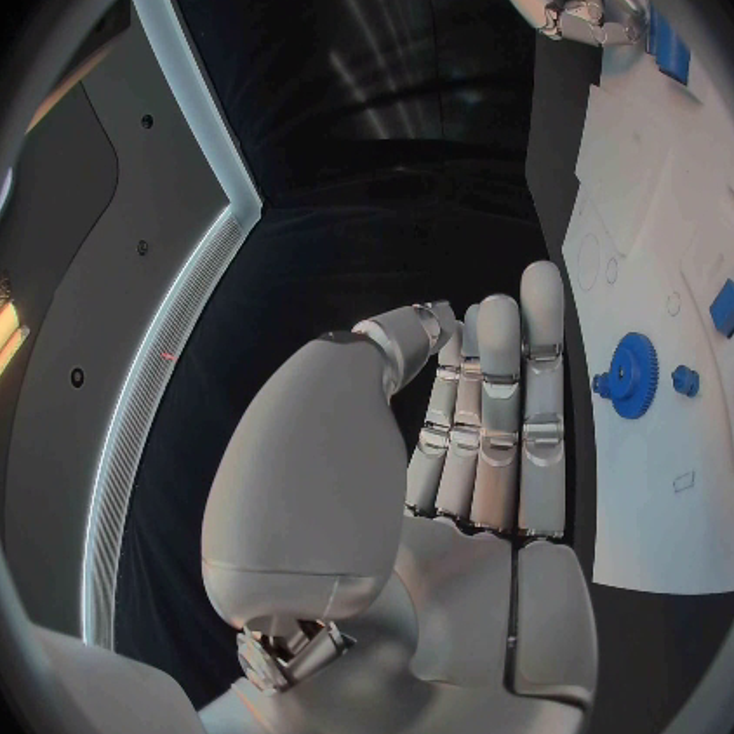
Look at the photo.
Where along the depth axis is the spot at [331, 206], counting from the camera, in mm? That's 1156 millimeters.
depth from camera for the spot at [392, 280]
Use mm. Roughly 853 millimeters.
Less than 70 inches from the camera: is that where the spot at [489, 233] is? Yes
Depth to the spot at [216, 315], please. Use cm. Its depth is about 112.3 centimeters.
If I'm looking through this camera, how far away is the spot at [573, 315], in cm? Looks like 27.4 centimeters.
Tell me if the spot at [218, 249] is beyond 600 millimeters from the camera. Yes
